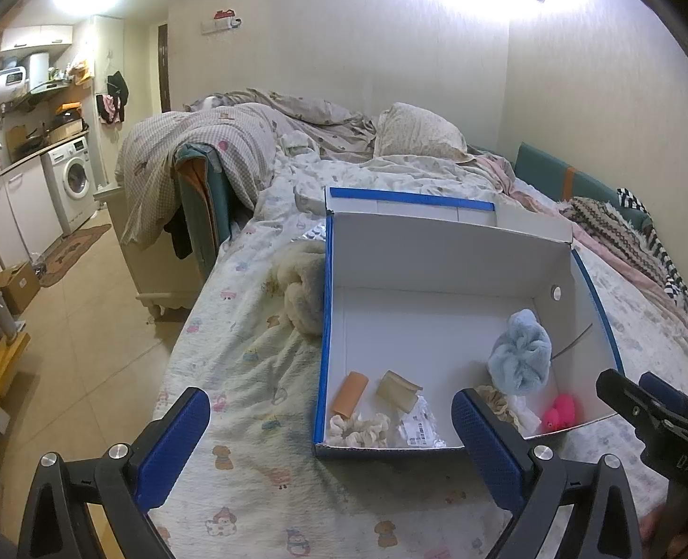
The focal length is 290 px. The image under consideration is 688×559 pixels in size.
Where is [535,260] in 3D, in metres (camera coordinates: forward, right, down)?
(0.336, 0.262, -0.031)

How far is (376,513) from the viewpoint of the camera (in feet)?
0.653

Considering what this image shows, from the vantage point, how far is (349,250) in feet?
1.109

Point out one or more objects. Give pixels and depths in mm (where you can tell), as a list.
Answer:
- heaped duvet (227, 125)
- bed (249, 479): 214 mm
- pink soft toy (560, 410): 257 mm
- cream fluffy cloth (301, 290): 359 mm
- orange roll (350, 394): 289 mm
- light blue fluffy cloth (520, 356): 241 mm

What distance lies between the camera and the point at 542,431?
0.859 ft

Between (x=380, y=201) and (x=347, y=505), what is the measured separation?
48.0 centimetres

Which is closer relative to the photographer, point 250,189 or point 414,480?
point 414,480

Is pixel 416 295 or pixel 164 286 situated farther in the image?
pixel 164 286

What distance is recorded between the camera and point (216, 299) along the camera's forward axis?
39.0 cm

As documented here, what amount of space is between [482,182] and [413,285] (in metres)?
0.869

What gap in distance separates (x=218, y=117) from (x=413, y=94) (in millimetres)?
1304

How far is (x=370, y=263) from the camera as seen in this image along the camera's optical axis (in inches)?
13.91

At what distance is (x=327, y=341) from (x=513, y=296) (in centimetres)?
32.9

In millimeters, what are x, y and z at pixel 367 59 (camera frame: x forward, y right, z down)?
(1320, 152, -1275)

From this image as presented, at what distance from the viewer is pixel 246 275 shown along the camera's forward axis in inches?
17.28

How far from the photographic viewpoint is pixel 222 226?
554mm

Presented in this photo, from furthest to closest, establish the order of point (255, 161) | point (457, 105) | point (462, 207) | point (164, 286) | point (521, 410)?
point (457, 105) > point (164, 286) > point (255, 161) > point (462, 207) > point (521, 410)

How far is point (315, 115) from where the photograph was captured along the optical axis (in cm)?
135.7
